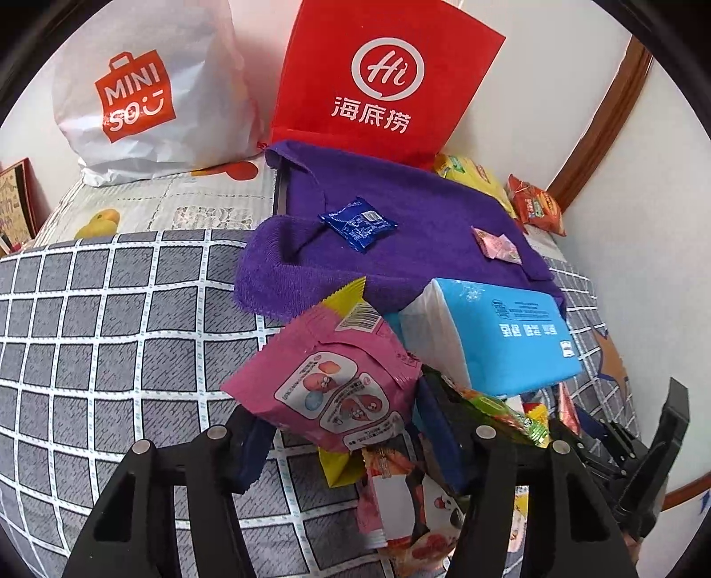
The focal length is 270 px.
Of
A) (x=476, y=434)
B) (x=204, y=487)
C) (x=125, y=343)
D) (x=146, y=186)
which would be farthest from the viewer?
(x=146, y=186)

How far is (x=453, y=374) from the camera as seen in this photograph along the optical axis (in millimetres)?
151

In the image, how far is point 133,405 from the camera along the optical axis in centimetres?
11.8

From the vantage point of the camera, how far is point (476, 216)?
35.7cm

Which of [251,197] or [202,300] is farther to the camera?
[251,197]

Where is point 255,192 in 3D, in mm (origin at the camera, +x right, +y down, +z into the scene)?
(-100, -123, 258)

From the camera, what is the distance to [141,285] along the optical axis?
15.8cm

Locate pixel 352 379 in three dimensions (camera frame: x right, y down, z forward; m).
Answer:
(0.001, 0.023, 0.089)

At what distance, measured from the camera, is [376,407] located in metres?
0.094

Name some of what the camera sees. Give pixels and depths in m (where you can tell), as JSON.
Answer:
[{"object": "pink snack packet", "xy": [338, 377], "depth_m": 0.087}, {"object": "panda-print packet", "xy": [413, 502]}, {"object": "green packet", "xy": [501, 410]}, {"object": "small blue packet", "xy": [357, 224], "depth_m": 0.240}, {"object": "grey checked bedspread", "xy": [111, 333]}]

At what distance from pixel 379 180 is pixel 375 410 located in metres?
0.303

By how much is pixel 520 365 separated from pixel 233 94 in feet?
1.184

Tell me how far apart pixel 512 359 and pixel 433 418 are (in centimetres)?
10.2

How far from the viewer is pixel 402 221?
294 millimetres

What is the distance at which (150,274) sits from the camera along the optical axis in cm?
16.5

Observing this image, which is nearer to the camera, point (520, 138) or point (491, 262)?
point (491, 262)

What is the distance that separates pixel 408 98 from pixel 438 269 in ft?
0.694

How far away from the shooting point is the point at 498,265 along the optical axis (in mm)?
304
